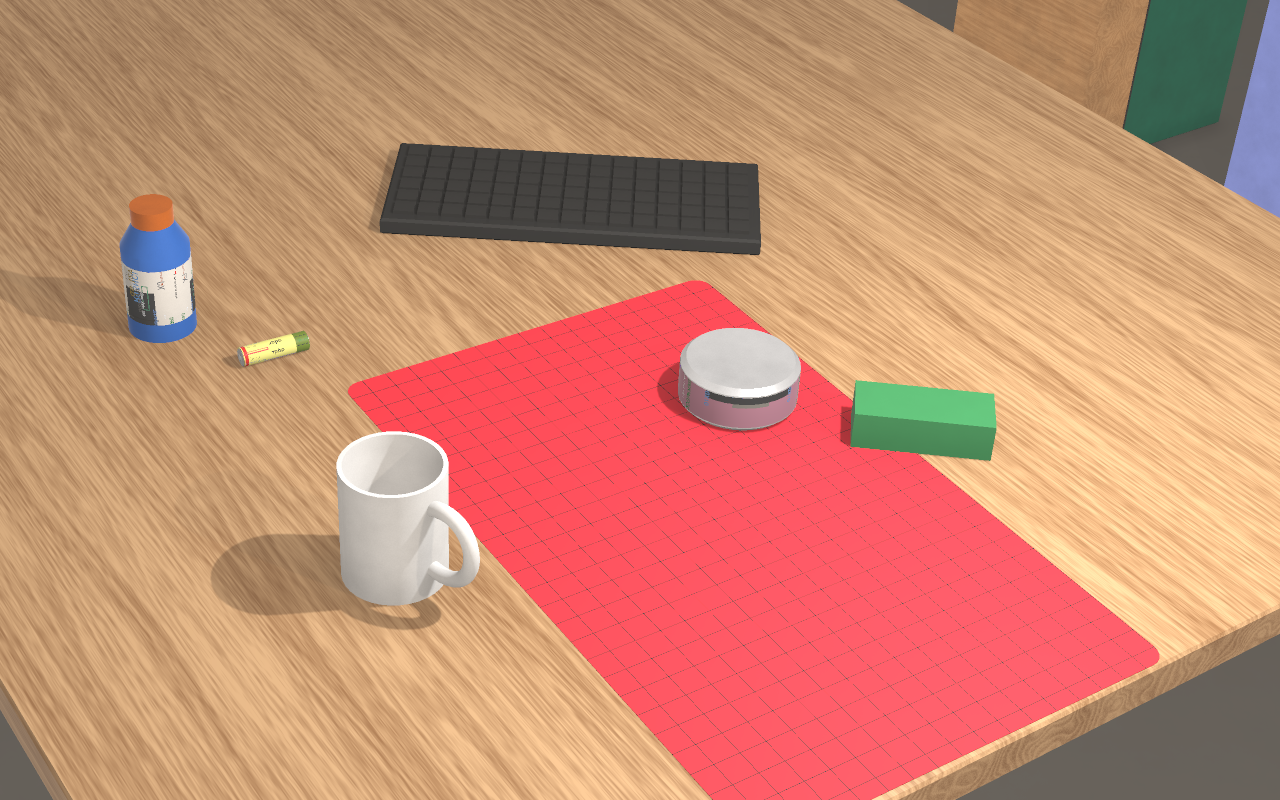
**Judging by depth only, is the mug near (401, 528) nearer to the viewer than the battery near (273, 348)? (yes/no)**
Yes.

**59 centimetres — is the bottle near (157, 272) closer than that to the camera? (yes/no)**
No.

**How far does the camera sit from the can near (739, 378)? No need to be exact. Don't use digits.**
One hundred forty centimetres.

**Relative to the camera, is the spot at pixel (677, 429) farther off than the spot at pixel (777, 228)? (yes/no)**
No.

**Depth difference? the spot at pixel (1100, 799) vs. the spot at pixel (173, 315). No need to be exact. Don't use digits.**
Ninety-seven centimetres.

